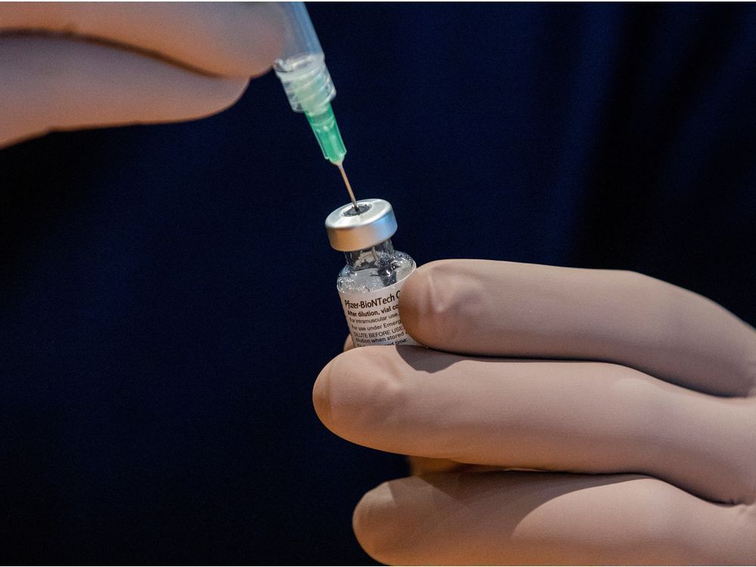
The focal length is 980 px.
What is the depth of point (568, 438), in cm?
18.6
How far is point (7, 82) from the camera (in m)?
0.183
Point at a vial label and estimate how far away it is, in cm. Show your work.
Position in the image: (376, 317)
Endpoints: (340, 291), (416, 344)
Apparent size = √((416 - 340)² + (344 - 291)²) = 93 px
Physical size ≈ 1.8 cm
Depth = focal length × physical size / apparent size = 980 × 1.8 / 93 = 19.0 cm
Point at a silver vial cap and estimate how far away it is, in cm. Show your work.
Position in the image: (360, 225)
Endpoints: (328, 235), (393, 215)
Apparent size = √((393 - 328)² + (235 - 215)²) = 68 px
Physical size ≈ 1.3 cm
Depth = focal length × physical size / apparent size = 980 × 1.3 / 68 = 18.7 cm
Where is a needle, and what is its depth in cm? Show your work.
Position in the image: (348, 186)
Endpoints: (339, 163), (358, 213)
Apparent size = √((358 - 339)² + (213 - 163)²) = 53 px
Physical size ≈ 1.0 cm
Depth = focal length × physical size / apparent size = 980 × 1.0 / 53 = 18.5 cm
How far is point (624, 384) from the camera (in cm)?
19.0
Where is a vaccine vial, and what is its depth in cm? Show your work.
Position in the image: (370, 271)
Endpoints: (360, 200), (382, 344)
Apparent size = √((382 - 360)² + (344 - 200)²) = 146 px
Physical size ≈ 2.8 cm
Depth = focal length × physical size / apparent size = 980 × 2.8 / 146 = 18.8 cm
